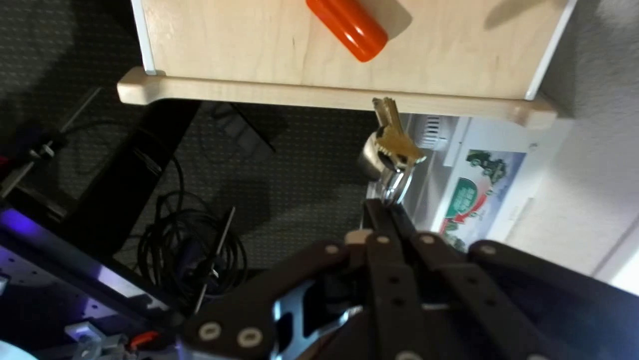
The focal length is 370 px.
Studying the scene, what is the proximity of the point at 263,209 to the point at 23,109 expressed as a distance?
811 millimetres

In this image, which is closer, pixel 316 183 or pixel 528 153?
pixel 528 153

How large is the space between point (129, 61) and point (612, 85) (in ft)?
3.585

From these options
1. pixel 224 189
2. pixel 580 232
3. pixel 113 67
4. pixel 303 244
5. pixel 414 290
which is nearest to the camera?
pixel 414 290

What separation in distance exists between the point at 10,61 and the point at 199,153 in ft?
1.841

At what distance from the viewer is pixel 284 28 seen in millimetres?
301

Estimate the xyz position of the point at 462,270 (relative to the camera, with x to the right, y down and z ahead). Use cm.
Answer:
(3.9, 2.5, 10.2)

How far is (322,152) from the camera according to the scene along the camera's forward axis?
4.092 ft

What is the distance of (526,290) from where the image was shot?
0.108 metres

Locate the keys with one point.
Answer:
[394,142]

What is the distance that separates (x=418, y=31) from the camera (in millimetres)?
305

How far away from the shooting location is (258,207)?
4.540 feet

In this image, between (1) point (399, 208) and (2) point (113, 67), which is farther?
(2) point (113, 67)

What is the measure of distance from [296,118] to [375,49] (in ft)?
2.958

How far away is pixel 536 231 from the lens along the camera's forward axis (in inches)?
19.98

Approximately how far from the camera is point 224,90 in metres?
0.334

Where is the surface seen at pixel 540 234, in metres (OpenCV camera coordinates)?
(0.299, 0.072, 0.502)

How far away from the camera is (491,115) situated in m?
0.355
